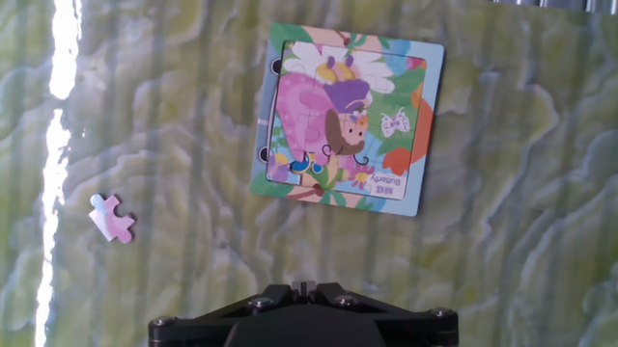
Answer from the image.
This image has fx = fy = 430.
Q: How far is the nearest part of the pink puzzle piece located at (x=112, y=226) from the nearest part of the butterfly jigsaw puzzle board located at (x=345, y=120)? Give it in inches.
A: 4.3
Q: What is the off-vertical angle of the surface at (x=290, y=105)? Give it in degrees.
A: 89
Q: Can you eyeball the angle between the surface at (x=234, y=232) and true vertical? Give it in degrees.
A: 90
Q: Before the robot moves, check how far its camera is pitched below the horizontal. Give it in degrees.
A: 85
